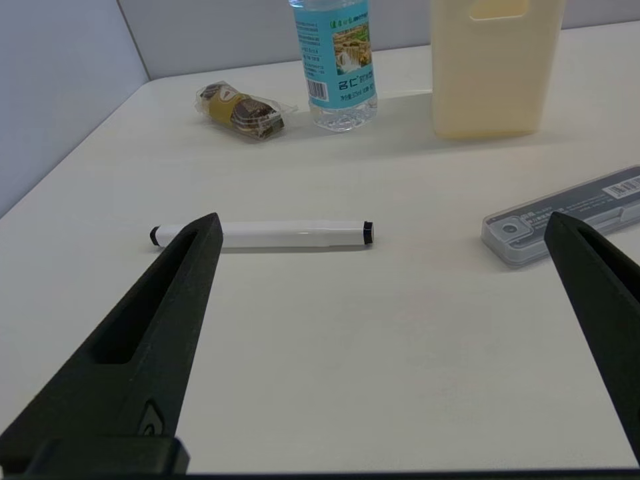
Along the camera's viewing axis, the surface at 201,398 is 211 millimetres out.
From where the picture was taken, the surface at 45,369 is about 244 millimetres away.
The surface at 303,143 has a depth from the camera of 407 millimetres.
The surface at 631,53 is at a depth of 454 millimetres.
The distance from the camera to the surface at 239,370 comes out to 220 millimetres.
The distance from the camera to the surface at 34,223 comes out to 374 millimetres.
